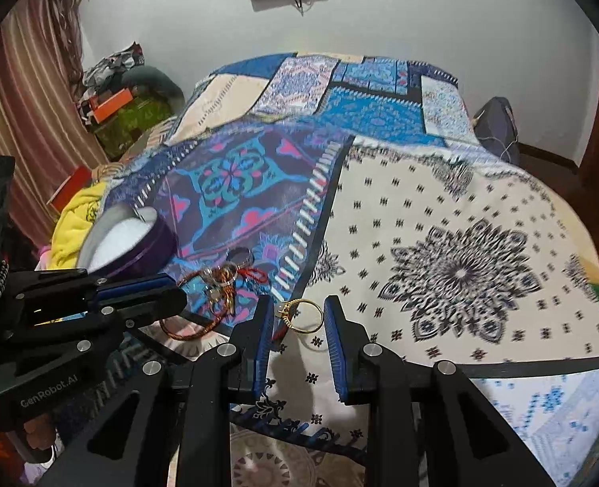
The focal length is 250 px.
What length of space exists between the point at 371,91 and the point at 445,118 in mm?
189

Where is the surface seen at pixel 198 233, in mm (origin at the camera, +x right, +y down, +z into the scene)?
(-92, -9, 210)

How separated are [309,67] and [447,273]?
669 millimetres

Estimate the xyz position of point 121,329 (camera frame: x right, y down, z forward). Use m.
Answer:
(-0.087, 0.042, 0.092)

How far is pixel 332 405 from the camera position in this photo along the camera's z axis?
0.374ft

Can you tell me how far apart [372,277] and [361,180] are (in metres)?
0.088

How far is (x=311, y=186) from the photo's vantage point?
0.684 feet

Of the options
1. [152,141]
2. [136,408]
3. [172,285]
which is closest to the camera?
[136,408]

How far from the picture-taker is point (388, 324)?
0.416 feet

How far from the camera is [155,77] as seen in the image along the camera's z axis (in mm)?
1130

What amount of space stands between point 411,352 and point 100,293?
0.545 ft

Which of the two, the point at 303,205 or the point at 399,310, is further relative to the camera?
the point at 303,205

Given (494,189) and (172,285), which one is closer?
(172,285)

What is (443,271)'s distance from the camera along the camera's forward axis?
0.139m

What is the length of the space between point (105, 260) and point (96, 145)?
1.867 metres

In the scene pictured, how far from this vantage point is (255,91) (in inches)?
21.82

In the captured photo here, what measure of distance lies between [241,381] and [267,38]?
155.2 cm

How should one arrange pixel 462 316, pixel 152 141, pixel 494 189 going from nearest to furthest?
pixel 462 316, pixel 494 189, pixel 152 141

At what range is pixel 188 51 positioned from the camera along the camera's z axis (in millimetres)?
1118

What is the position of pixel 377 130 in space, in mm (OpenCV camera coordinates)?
(137, -197, 382)

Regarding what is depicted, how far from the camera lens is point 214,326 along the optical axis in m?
0.152

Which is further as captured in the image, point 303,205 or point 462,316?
point 303,205

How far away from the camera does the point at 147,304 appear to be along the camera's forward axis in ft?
0.356
